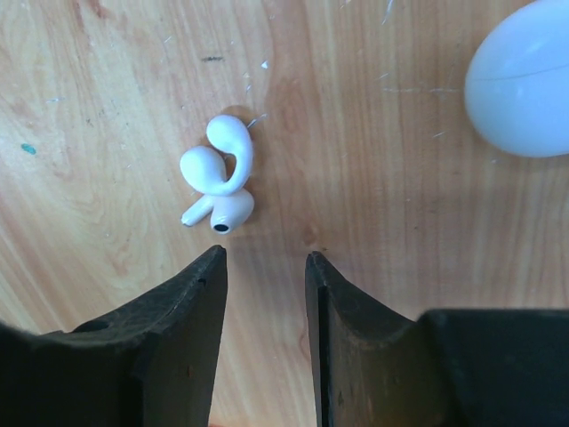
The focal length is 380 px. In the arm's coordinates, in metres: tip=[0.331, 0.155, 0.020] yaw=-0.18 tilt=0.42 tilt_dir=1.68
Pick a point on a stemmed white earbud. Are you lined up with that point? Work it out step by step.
Stemmed white earbud: at (227, 200)
Going straight down, the gripper lands at: (267, 248)
Offset right in the picture ≈ -0.012 m
Offset up in the picture ≈ 0.027 m
Picture right, in the arm's axes = (cos(yaw), sin(yaw)) = (cos(-0.18), sin(-0.18)) = (0.984, -0.179)
Picture up, in the arm's axes = (-sin(yaw), cos(yaw)) = (0.179, 0.984)
Move = offset right · picture right + offset up · picture up = -0.012 · (0.984, -0.179) + 0.027 · (0.179, 0.984) = (-0.007, 0.029) m
Goal = tip + move = (0.331, 0.155) + (-0.007, 0.029) = (0.324, 0.184) m
Distance to move = √((-0.007)² + 0.029²) = 0.030 m
Lined up (within 0.02 m)? 0.030 ≥ 0.02, so no
